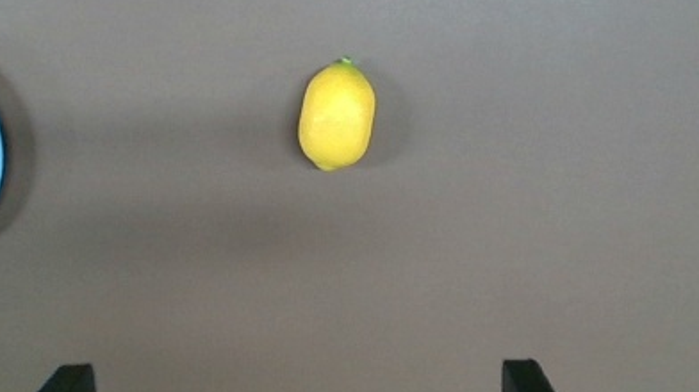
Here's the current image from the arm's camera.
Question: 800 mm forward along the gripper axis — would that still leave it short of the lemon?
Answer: no

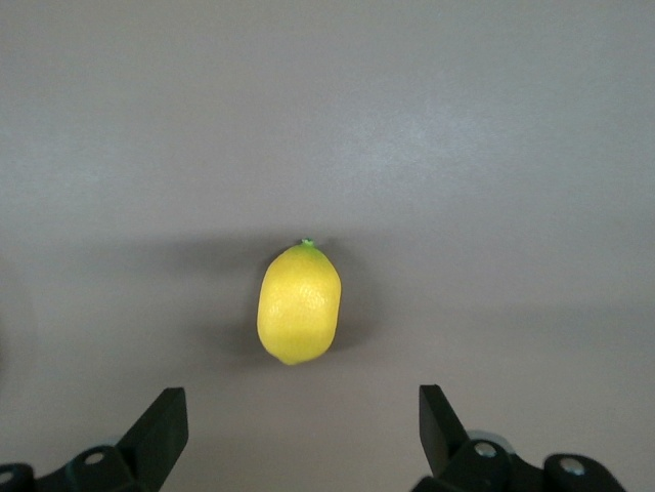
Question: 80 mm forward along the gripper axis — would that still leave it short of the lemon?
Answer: yes

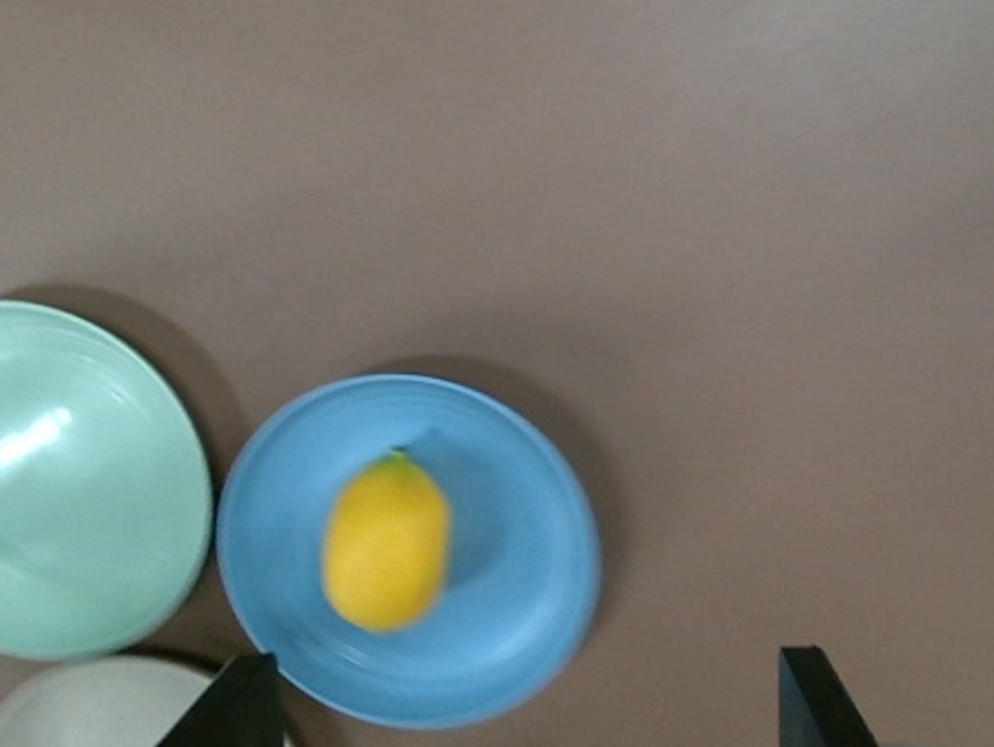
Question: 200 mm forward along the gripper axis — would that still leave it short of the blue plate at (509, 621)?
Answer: yes

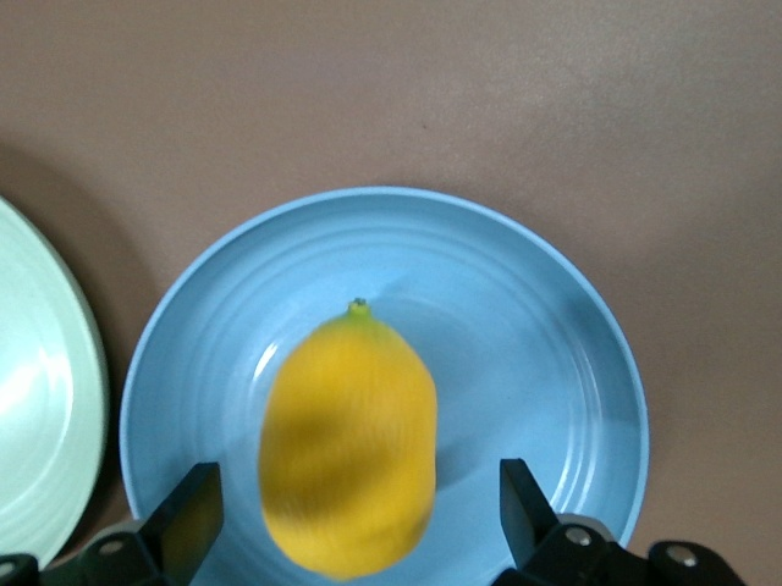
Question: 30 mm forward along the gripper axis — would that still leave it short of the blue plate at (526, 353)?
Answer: no

